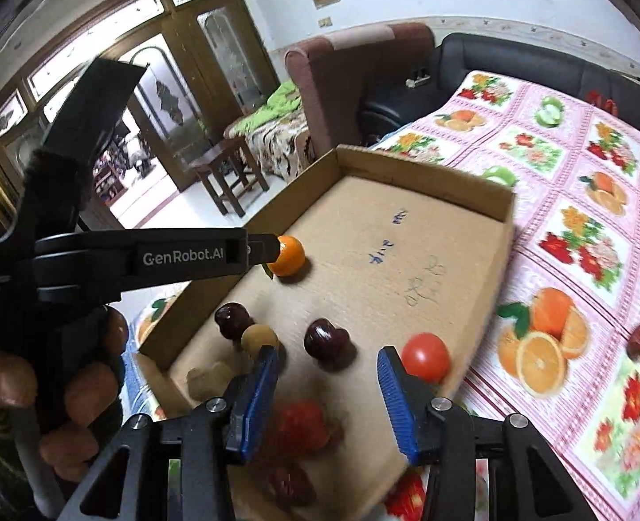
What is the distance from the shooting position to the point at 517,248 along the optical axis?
0.20 meters

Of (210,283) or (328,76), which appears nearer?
(210,283)

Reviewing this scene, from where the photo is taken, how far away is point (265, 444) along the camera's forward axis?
0.15 metres

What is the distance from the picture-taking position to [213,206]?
85.10 inches

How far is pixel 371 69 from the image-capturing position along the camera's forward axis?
1148 mm

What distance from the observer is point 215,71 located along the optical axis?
7.518 feet

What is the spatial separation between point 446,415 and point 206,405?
0.249 feet

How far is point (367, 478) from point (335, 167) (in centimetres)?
30.4

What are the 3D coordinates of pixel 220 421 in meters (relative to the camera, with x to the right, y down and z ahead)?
(-0.031, 0.048, 0.069)

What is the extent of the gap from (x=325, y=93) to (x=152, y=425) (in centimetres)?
135.6

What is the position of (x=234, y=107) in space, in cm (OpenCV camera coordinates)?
(-97.0, -175.8, 266.9)

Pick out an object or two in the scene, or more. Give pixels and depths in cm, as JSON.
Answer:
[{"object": "dark red fruit", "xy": [326, 339], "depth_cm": 16.7}, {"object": "shallow cardboard box", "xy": [508, 199], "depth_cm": 19.8}, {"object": "tan fruit", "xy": [259, 337], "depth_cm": 18.0}, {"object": "leaf", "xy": [268, 271], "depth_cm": 24.5}, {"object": "red tomato", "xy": [426, 356], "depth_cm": 13.7}]

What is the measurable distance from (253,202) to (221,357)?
186.8cm

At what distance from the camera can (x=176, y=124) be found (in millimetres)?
2345

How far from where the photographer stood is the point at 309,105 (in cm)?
120.6

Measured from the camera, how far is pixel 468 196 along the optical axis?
0.747 feet

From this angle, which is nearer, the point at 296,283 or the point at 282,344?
the point at 282,344
